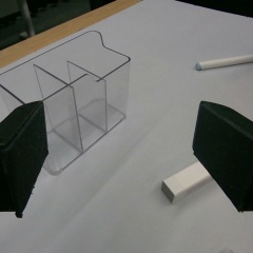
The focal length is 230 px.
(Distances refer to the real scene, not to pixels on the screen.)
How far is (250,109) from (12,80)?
1.000 feet

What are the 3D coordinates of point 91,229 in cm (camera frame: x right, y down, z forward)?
(-3.3, 9.5, 20.9)

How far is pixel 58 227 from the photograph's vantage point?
20.9 cm

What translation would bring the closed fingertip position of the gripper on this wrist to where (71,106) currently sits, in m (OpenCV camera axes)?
(-0.045, -0.013, 0.100)

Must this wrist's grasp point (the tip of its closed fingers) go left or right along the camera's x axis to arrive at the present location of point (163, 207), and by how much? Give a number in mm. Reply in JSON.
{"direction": "right", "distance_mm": 42}

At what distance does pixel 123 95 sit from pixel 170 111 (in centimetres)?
8.0

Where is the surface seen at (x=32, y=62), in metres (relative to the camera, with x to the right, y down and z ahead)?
(-0.094, -0.064, 0.220)

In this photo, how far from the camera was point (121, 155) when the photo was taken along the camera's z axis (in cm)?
26.9

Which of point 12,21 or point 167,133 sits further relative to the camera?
point 12,21

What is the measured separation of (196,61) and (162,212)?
28.6 cm

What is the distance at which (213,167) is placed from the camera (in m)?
0.101

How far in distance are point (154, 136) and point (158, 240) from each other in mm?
123

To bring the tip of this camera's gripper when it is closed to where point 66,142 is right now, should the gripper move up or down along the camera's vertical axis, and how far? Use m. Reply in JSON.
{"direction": "down", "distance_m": 0.022}

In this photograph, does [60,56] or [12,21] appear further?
[12,21]

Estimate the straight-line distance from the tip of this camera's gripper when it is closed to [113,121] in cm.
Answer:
18.2

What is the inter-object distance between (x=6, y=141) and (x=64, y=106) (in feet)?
0.440

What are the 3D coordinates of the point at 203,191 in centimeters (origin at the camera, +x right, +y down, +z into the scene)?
(7.8, 6.6, 24.2)

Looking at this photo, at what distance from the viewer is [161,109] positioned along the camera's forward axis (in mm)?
326

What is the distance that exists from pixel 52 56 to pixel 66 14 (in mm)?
2326

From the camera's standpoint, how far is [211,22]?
0.527 meters

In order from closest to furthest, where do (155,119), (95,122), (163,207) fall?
(163,207)
(95,122)
(155,119)

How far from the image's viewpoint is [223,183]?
0.096 meters

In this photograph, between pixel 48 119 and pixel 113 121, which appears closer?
pixel 48 119

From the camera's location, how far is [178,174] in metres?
0.231

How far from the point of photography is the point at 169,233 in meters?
0.211

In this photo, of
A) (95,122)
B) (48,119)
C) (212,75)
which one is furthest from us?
(212,75)

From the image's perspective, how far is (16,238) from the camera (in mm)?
199
